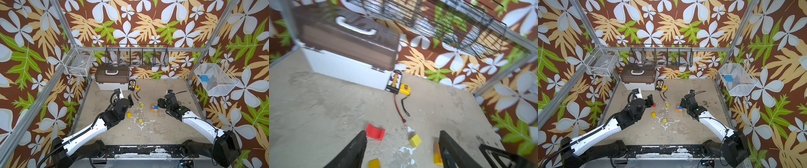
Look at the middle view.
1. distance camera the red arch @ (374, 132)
0.326 metres
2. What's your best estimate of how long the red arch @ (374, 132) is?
0.062 metres
